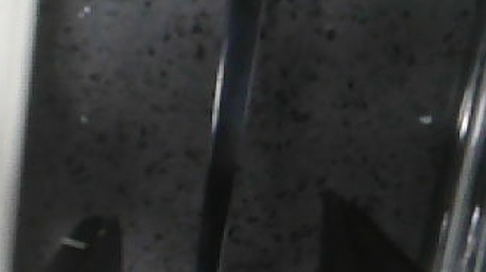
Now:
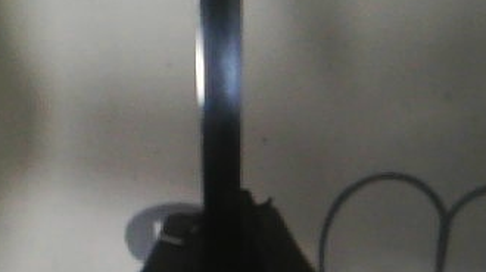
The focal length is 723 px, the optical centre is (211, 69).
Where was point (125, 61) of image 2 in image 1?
out of view
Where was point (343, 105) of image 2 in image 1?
out of view
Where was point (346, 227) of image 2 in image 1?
out of view
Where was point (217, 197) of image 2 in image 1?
moved
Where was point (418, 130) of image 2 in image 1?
out of view
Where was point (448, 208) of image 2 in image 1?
out of view
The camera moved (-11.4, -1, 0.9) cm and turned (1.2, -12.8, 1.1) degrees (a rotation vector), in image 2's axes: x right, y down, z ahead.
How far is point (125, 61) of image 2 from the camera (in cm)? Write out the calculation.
Match in image 1: out of view, so can't triangulate
Depth ≈ 15.4 cm
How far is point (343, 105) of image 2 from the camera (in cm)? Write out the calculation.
Match in image 1: out of view, so can't triangulate
Depth ≈ 15.0 cm
